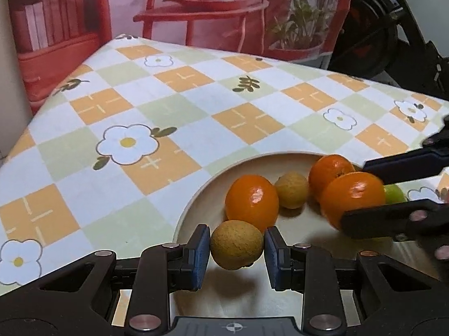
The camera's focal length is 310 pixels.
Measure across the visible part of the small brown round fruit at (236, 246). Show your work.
Physical size ≈ 2.6 cm
Edges: (236, 220), (236, 269)
Size in the image = 269 - 220 = 49 px
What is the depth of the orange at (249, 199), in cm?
20.1
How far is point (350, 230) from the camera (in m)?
0.15
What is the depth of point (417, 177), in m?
0.17
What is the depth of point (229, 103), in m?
0.34
